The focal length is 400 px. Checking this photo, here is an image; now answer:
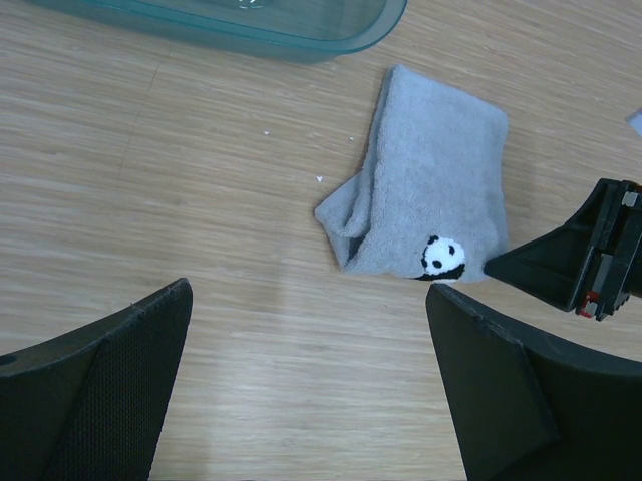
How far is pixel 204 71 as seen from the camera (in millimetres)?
345

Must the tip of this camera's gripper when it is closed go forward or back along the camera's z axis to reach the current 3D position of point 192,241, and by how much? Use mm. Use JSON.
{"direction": "forward", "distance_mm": 180}

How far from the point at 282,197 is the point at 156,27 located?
0.174m

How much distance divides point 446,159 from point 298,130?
15.4cm

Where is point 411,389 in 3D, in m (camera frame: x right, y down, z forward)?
(0.085, 0.139, 0.372)

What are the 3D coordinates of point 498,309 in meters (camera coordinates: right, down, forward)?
(0.182, 0.069, 0.406)

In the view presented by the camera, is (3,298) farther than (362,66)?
No

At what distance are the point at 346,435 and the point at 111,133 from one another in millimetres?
327

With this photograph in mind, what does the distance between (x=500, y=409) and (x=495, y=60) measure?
1.455 ft

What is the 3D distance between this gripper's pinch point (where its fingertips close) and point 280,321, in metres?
0.204

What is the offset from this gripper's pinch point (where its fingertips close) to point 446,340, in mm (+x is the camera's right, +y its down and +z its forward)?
(45, 14, -19)

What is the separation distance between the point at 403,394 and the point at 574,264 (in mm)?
186

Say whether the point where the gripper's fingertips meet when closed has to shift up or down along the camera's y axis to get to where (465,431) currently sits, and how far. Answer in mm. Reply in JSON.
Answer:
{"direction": "down", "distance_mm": 38}

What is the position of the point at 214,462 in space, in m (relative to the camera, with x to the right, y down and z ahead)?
(-0.088, 0.180, 0.319)

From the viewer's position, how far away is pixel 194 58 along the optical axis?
34.3cm

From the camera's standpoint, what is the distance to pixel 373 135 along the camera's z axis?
0.378m

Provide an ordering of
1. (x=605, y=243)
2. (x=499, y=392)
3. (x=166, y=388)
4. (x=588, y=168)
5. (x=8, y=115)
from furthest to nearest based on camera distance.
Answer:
(x=588, y=168), (x=8, y=115), (x=605, y=243), (x=166, y=388), (x=499, y=392)

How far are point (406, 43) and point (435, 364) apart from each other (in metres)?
0.326

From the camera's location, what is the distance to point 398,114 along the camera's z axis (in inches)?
15.09

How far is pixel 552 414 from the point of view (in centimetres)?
7.4

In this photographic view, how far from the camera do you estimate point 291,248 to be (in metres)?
0.352

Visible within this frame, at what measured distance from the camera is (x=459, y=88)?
41.8 cm

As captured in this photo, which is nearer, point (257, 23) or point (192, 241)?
point (192, 241)

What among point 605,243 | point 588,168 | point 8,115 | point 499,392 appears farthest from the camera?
point 588,168

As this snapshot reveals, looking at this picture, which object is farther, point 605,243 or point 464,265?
point 464,265

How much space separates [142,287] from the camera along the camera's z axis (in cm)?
31.6

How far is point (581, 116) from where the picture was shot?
46.1 cm
